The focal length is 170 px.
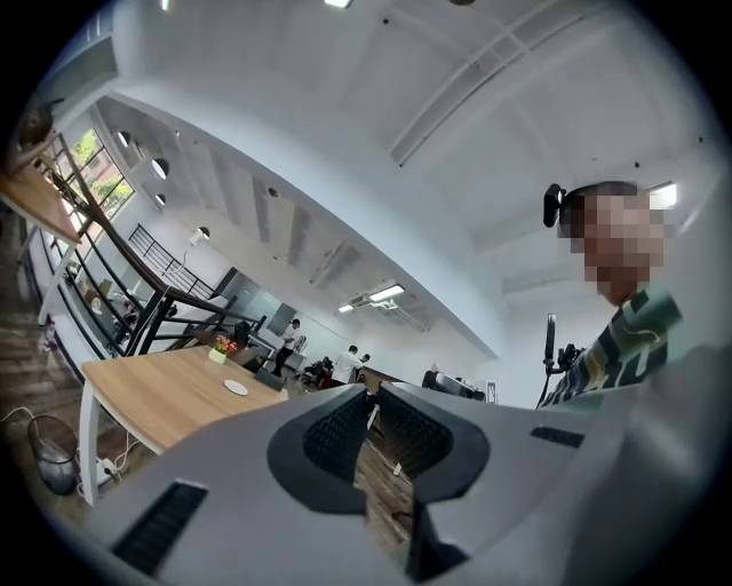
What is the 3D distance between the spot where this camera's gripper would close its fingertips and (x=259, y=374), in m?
1.527

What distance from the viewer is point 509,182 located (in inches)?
55.41

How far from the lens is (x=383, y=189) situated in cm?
166.6

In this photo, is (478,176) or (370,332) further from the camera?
(370,332)

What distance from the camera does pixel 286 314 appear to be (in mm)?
7711

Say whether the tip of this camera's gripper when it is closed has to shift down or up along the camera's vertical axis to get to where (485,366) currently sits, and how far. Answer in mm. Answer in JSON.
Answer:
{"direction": "down", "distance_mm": 1050}

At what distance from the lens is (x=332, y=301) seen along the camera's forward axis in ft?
24.149

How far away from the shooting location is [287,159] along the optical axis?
47.92 inches

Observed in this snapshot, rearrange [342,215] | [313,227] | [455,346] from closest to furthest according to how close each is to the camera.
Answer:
[342,215] < [455,346] < [313,227]

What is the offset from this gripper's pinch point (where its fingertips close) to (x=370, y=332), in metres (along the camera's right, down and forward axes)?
(0.037, 1.405, 6.630)

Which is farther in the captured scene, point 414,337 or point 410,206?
point 414,337

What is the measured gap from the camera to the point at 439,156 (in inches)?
61.92

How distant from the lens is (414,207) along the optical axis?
1816 millimetres

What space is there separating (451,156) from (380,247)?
4.655ft

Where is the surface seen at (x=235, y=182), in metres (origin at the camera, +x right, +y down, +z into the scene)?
(-3.817, -3.237, 3.661)

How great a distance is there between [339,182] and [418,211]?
3.080 feet

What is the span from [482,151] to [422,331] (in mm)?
3886

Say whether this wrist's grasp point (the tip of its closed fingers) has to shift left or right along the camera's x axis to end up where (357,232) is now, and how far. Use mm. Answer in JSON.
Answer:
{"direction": "left", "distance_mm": 104}

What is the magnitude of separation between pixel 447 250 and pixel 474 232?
2.278ft

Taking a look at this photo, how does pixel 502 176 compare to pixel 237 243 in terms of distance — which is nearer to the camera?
pixel 502 176

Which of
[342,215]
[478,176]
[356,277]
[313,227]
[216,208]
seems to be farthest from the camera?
[216,208]

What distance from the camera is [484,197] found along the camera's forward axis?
5.622 feet

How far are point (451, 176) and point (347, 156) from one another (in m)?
1.238

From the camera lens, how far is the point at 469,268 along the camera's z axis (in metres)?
2.102

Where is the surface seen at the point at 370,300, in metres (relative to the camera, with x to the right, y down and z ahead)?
(0.028, 0.117, 4.270)

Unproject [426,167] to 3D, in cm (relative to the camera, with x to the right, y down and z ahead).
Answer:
(69.5, -156.1, 176.1)

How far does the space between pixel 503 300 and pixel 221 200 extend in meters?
8.932
